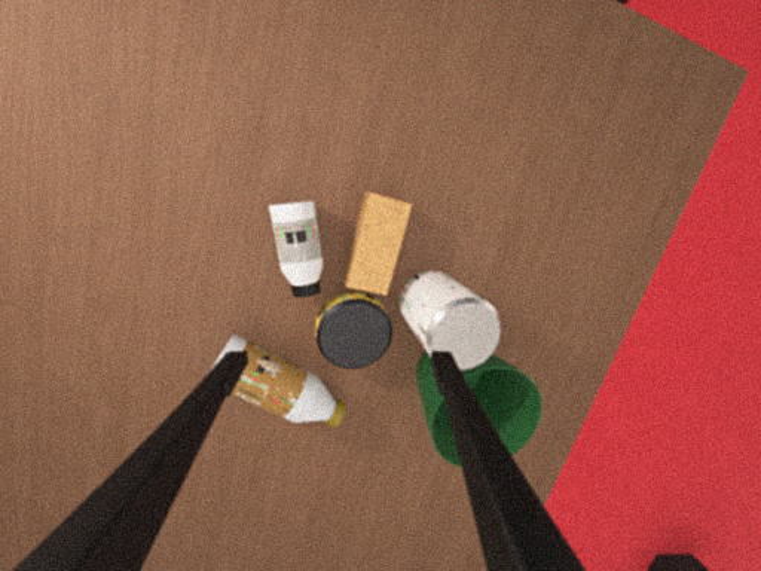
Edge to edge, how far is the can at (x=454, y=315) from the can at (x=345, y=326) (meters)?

0.018 m

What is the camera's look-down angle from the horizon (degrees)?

70°

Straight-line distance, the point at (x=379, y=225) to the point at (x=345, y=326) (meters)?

0.114 m

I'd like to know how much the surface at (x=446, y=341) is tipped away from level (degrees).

0°

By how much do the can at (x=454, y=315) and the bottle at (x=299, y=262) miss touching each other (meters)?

0.094 m

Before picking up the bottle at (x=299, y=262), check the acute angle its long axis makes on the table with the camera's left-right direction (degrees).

85°

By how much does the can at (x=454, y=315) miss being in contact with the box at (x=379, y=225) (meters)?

0.025 m

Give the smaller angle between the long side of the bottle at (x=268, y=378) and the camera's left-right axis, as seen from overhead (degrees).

36°

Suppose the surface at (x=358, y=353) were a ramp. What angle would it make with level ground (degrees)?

0°

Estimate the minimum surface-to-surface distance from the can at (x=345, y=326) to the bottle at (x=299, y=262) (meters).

0.019 m

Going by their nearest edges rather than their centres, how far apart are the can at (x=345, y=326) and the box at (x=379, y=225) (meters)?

0.010 m

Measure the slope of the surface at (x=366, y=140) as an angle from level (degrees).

0°

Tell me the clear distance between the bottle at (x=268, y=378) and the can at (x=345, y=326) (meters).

0.027 m

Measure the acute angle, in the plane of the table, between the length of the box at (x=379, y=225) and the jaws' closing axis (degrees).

76°

